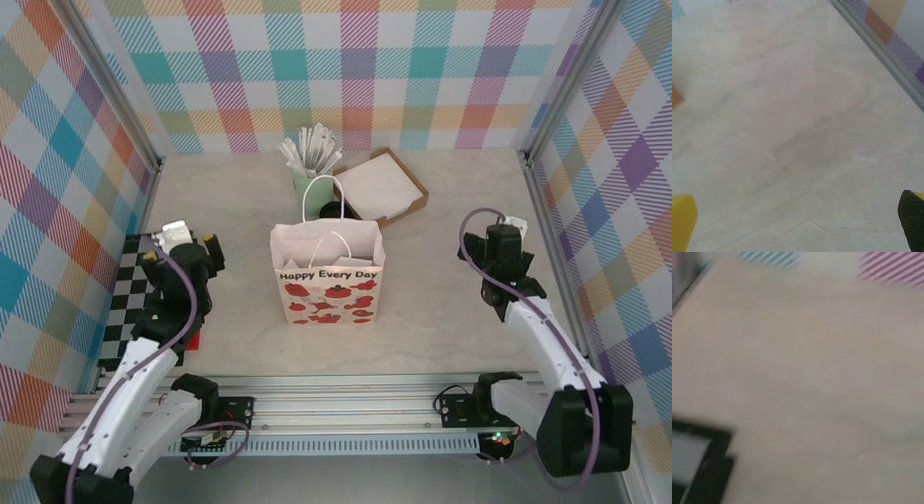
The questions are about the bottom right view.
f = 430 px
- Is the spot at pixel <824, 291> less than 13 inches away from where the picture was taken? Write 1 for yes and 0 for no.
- 0
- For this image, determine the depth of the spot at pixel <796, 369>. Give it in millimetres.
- 477 millimetres.
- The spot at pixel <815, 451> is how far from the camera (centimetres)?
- I'd say 40.3 centimetres.
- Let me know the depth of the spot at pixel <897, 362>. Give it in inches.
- Around 19.4 inches.
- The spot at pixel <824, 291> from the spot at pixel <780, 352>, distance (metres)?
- About 0.131 metres apart.
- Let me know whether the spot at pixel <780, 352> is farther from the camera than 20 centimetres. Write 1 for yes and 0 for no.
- 1
